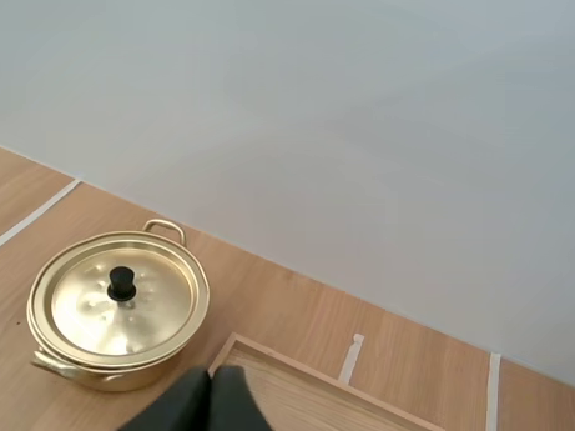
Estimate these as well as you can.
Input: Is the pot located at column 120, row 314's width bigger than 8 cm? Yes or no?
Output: yes
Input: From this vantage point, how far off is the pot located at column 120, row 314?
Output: 45.1 cm
